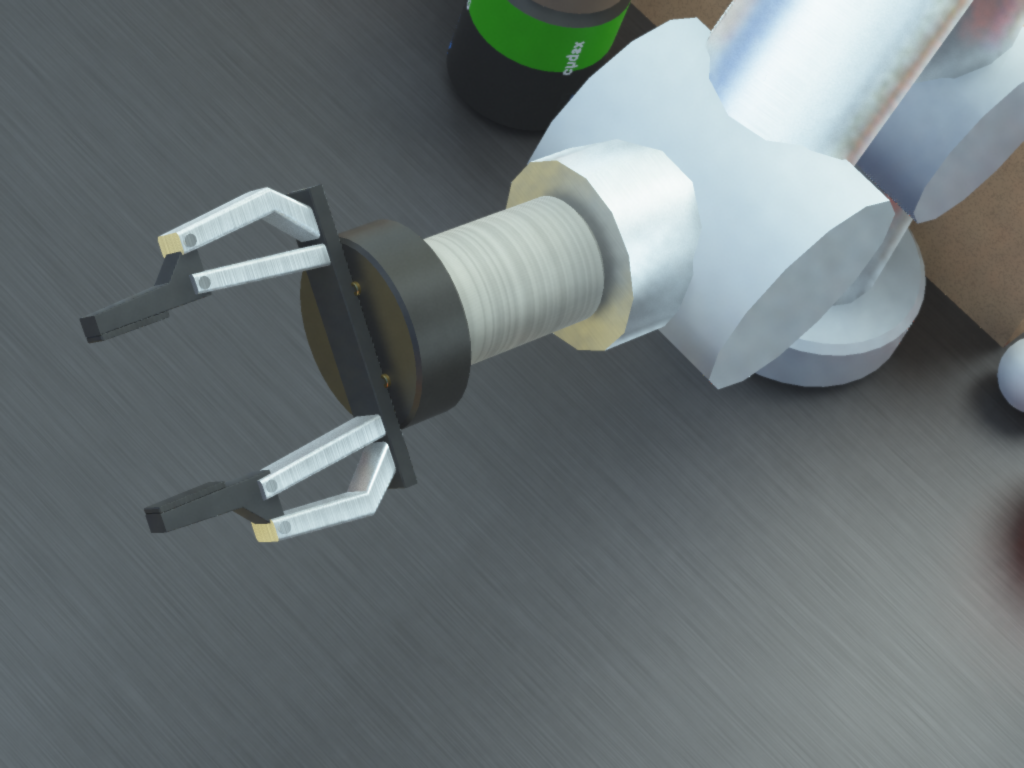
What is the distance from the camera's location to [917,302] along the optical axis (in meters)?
1.381

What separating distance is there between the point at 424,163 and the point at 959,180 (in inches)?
11.03

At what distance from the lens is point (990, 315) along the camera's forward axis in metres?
1.419

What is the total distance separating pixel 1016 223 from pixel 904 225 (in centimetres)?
7.8

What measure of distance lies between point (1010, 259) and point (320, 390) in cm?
36.0

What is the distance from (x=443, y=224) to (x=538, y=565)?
198 millimetres

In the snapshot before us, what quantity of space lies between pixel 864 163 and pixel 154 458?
0.350 m

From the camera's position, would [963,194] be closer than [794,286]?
No

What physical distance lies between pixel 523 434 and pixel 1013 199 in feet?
0.904

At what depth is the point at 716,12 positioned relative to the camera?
4.775ft

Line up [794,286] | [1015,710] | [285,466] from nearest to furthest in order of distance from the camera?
1. [285,466]
2. [794,286]
3. [1015,710]

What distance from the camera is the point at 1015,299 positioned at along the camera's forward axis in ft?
4.597

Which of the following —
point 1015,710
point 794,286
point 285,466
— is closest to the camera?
point 285,466

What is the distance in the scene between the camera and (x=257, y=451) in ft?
4.158

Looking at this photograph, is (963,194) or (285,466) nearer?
(285,466)

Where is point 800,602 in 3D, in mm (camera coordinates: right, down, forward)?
(136, 103, 1298)

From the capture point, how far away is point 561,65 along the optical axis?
1.378 metres

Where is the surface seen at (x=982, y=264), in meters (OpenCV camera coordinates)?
(0.240, -0.061, 1.406)

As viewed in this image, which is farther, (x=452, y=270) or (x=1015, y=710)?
(x=1015, y=710)

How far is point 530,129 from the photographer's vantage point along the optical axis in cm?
141.7

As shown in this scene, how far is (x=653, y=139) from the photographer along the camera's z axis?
1.021m

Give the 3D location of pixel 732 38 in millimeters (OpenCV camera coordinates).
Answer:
(83, -130, 1035)

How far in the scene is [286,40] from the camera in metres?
1.418
